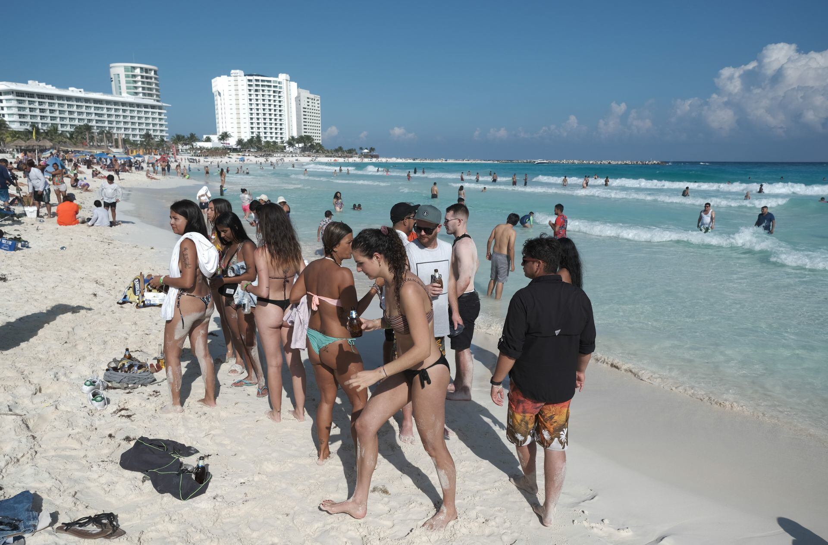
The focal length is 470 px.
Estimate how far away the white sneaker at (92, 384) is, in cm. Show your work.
Edges: (81, 388), (106, 383)
Physical size across the line of sight ≈ 25.0 cm
Size in pixels = √((106 − 81)² + (388 − 383)²) = 25 px
Depth = focal length × physical size / size in pixels = 470 × 25.0 / 25 = 470.0 cm
